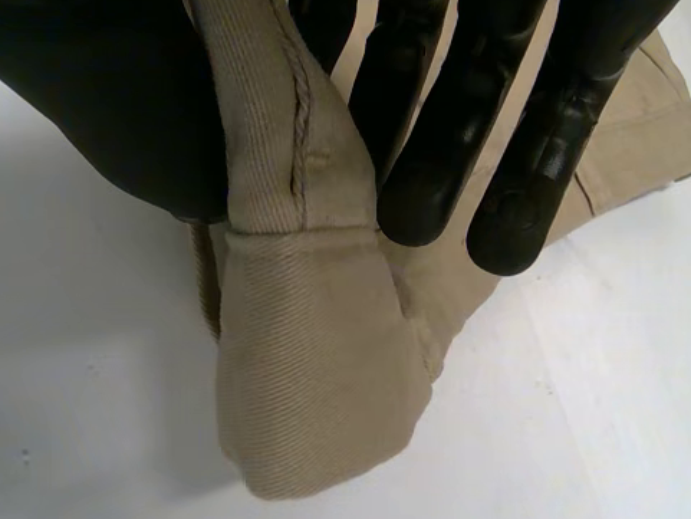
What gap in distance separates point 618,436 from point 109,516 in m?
0.21

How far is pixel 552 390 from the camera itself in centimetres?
23.1

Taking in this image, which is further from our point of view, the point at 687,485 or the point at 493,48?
the point at 687,485

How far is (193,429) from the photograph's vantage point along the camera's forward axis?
0.14m

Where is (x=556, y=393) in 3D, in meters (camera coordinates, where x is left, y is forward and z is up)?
(-0.086, 0.232, -0.055)

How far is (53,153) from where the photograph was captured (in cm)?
13.9

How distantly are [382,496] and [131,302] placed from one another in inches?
3.63

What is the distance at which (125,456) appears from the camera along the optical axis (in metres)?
0.13

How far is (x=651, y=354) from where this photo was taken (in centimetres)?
28.9

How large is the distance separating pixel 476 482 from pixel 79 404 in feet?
0.43

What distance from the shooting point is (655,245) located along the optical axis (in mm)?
327

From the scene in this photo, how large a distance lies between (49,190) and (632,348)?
0.26m

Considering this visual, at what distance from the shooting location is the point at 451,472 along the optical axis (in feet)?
0.61

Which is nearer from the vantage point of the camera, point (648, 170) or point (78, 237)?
point (78, 237)

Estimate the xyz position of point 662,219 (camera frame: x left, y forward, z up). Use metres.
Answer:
(-0.191, 0.343, 0.024)

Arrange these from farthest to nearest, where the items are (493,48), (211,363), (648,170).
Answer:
(648,170)
(211,363)
(493,48)

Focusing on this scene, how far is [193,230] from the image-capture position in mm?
154
